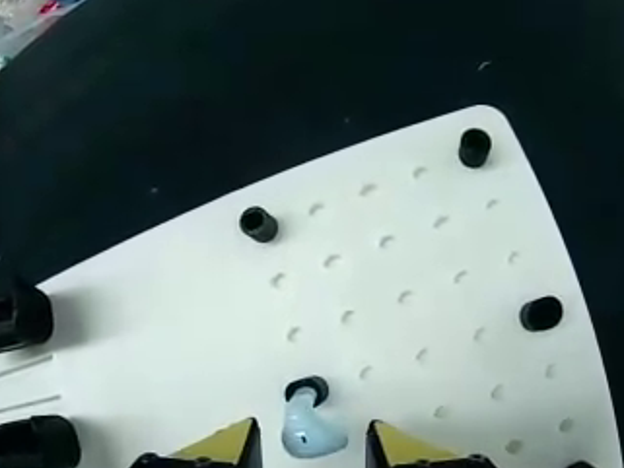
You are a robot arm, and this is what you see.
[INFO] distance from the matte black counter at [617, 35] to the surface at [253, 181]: 19.4 cm
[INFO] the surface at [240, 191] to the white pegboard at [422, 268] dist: 7.5 cm
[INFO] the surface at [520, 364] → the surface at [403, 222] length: 6.3 cm
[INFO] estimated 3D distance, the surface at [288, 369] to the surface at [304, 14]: 16.6 cm
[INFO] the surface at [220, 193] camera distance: 16.9 cm
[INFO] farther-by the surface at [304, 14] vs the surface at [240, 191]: 2.9 cm
